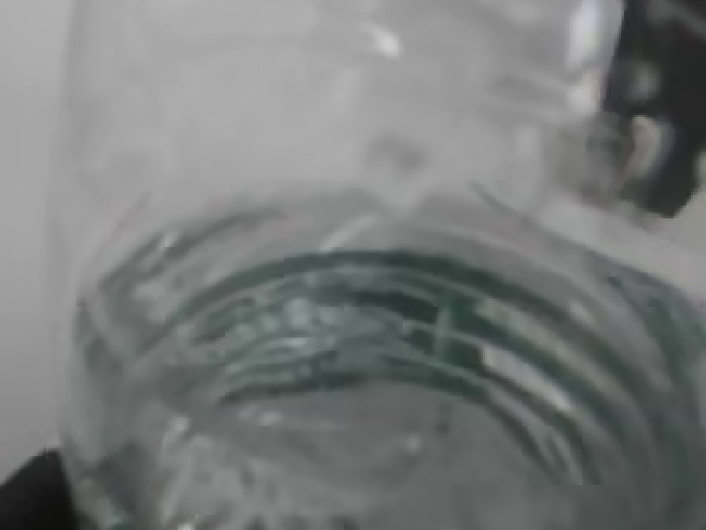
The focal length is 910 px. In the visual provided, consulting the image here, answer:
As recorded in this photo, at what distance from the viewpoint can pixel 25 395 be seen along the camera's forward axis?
0.677 ft

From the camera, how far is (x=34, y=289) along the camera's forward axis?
0.236 meters

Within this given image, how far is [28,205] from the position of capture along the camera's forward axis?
0.874ft

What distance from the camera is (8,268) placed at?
242mm

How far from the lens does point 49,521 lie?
10.5 cm

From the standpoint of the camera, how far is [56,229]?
0.258m

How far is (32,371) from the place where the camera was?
213mm

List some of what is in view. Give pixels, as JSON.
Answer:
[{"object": "bottle", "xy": [437, 298]}]
